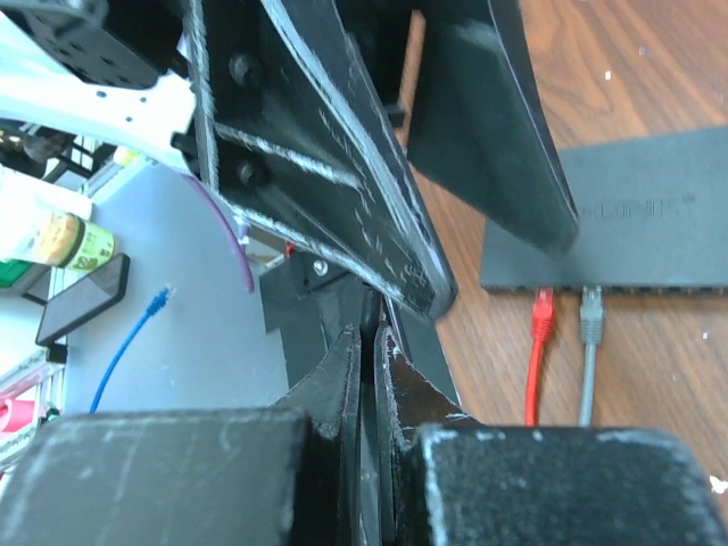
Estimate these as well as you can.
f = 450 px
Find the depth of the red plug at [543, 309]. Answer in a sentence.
Measured from the camera, the red plug at [543, 309] is 0.291 m away.

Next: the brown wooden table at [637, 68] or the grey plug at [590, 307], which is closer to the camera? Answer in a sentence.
Of the brown wooden table at [637, 68] and the grey plug at [590, 307], the shallower in depth is the grey plug.

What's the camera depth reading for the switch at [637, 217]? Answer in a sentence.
Looking through the camera, the switch at [637, 217] is about 0.269 m away.

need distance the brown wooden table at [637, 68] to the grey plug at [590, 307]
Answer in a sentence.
The actual distance between the brown wooden table at [637, 68] and the grey plug at [590, 307] is close to 0.187 m.

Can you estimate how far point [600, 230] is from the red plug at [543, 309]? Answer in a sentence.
A string stretched from the red plug at [543, 309] to point [600, 230] would measure 0.061 m.

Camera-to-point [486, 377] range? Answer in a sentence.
Looking through the camera, point [486, 377] is about 0.316 m away.

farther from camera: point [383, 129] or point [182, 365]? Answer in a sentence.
Of point [383, 129] and point [182, 365], the more distant from the viewpoint is point [182, 365].

